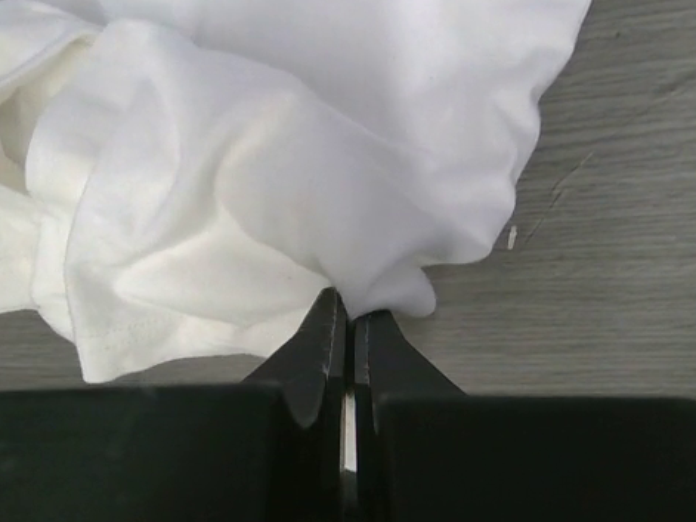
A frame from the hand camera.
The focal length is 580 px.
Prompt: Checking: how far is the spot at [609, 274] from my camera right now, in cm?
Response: 21.0 cm

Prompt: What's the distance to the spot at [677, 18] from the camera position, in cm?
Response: 18.6 cm

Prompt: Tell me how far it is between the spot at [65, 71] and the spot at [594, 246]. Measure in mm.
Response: 189 mm

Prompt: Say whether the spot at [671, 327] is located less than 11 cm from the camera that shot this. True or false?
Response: false

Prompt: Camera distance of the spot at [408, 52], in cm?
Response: 20.5 cm

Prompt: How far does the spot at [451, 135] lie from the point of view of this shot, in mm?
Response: 201 mm

